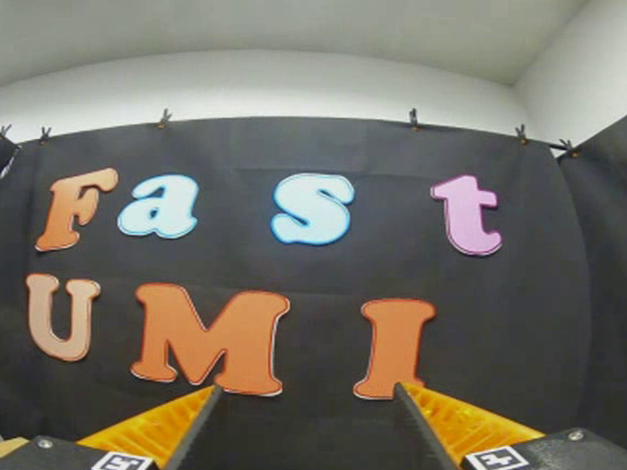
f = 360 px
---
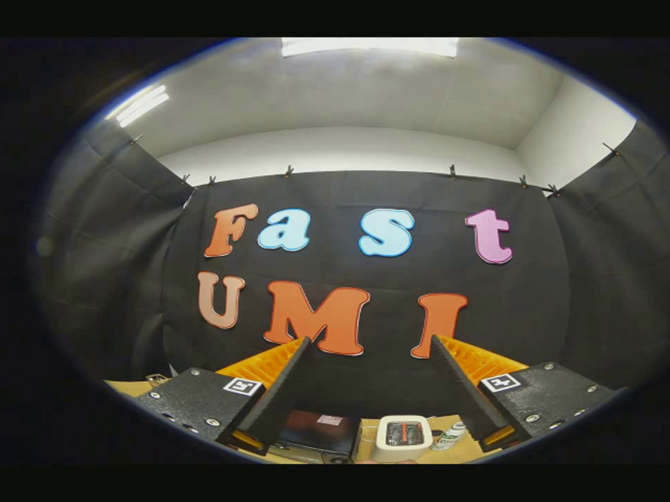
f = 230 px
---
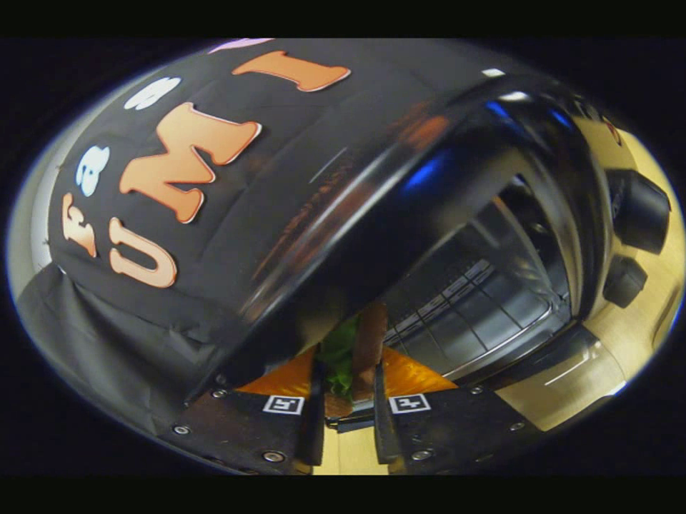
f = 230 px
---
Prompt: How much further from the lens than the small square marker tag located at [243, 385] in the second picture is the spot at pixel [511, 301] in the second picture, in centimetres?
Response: 54.1 centimetres

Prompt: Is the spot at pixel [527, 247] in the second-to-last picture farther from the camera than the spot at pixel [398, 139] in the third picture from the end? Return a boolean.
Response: false

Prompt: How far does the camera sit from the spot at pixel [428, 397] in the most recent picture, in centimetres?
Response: 6.6 centimetres

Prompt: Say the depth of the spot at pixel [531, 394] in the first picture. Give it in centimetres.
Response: 68.4 centimetres

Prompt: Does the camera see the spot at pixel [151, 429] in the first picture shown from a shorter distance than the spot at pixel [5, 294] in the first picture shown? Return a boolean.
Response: true

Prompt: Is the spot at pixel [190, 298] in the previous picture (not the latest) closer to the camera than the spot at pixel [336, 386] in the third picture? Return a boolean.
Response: false

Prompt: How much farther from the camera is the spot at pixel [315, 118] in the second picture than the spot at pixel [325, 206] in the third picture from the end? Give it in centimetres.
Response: 144.4 centimetres

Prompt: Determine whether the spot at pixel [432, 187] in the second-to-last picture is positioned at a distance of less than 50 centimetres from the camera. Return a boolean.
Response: false

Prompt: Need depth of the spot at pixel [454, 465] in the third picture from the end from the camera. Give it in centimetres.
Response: 7.2 centimetres

